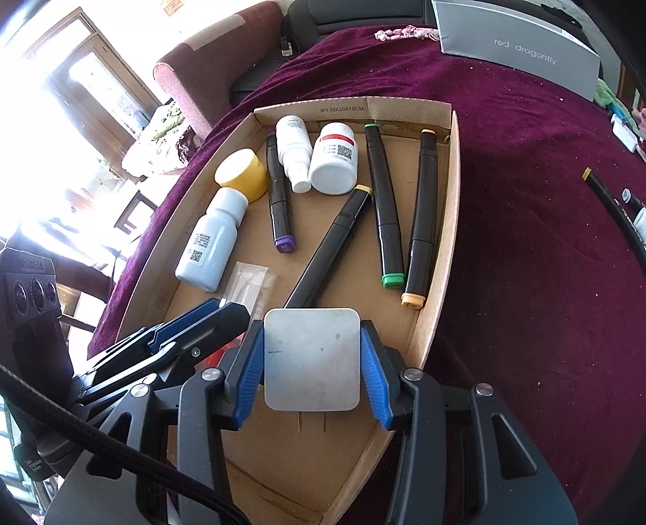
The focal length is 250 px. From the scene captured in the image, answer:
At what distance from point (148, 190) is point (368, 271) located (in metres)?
2.377

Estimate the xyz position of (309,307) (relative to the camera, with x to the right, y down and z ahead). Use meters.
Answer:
(-0.001, 0.023, 0.139)

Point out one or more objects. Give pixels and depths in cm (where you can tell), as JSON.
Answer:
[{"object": "yellow-capped marker", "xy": [328, 250], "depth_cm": 14.5}, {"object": "white plug adapter", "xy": [311, 360], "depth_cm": 10.3}, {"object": "maroon cloth", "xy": [524, 201]}]

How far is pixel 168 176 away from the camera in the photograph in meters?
1.758

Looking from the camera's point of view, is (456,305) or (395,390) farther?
(456,305)

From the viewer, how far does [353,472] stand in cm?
9.9

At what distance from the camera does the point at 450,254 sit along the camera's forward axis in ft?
0.326

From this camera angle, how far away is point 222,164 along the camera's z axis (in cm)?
19.2

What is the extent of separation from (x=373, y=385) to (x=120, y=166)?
10.254 feet

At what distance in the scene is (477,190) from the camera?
0.143 metres

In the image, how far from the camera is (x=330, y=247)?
0.477 ft

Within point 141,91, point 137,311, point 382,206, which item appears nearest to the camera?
point 382,206

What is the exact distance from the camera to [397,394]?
6.7 centimetres

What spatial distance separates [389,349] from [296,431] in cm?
7.8

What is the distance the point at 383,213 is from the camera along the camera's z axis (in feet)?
0.469

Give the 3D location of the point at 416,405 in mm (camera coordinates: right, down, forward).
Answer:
(31, 41, 60)

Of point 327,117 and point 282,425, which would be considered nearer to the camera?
point 282,425

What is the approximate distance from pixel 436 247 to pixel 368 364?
7.9 centimetres
